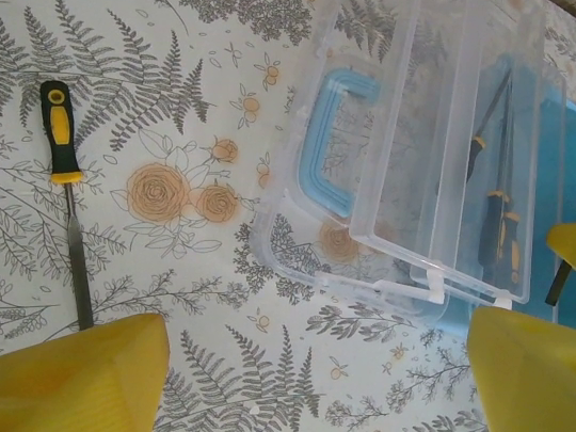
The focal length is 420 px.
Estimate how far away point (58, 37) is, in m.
0.263
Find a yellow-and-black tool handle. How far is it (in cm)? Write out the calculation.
Location: (57, 106)
Edge pixels: (52, 81), (67, 183)
Size in pixels = sqrt((67 - 52)^2 + (183 - 81)^2) = 103 px
Real size: about 6.1 cm
Distance = focal length * real size / size in pixels = 420 * 6.1 / 103 = 24.9 cm
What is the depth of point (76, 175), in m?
0.244
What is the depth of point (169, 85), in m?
0.294
